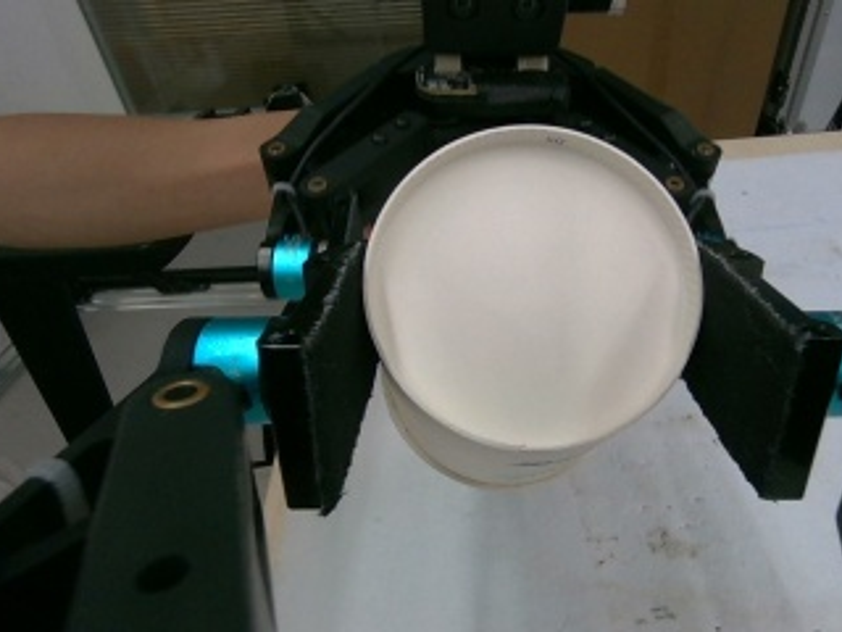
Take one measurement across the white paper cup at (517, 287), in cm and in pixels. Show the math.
True size ≈ 5.3 cm
Edges: (429, 157), (613, 429)
Apparent size = √((613 − 429)² + (429 − 157)²) = 328 px
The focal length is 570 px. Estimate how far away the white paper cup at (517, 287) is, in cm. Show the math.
Distance from the camera = focal length × true size / apparent size = 570 × 5.3 / 328 = 9.2 cm
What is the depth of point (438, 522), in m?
0.268
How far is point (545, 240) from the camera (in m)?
0.093
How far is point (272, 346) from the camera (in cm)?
7.0
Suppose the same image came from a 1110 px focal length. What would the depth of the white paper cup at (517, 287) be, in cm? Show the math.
Distance from the camera = focal length × true size / apparent size = 1110 × 5.3 / 328 = 17.9 cm
